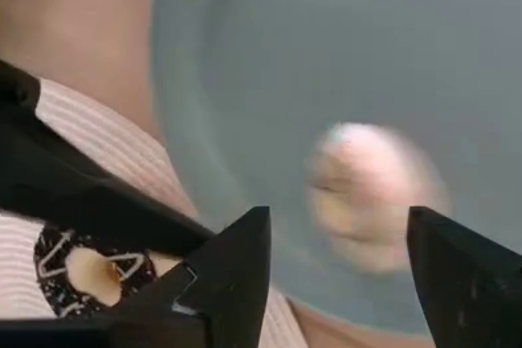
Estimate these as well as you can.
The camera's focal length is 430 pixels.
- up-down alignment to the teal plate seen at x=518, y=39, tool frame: 44 millimetres up
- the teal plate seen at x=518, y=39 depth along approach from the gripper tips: 38 millimetres
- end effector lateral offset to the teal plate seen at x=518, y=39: 54 millimetres to the right
